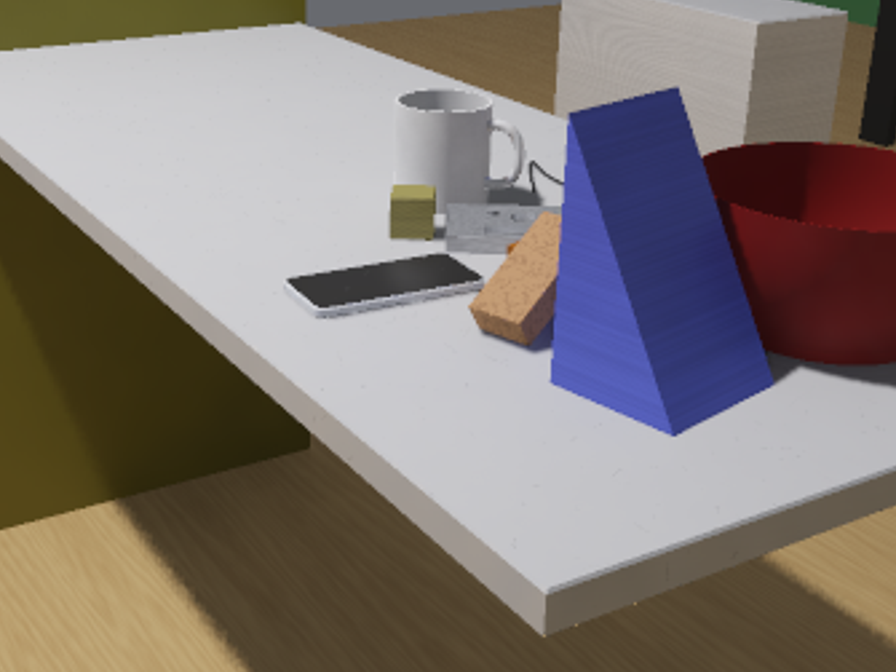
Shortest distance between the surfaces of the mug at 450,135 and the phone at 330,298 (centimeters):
12.4
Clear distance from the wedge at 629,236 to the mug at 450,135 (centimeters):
29.5
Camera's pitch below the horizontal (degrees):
24
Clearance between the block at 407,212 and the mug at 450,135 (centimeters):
3.5
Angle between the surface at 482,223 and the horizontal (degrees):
4
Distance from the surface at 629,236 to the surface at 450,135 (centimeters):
38.7
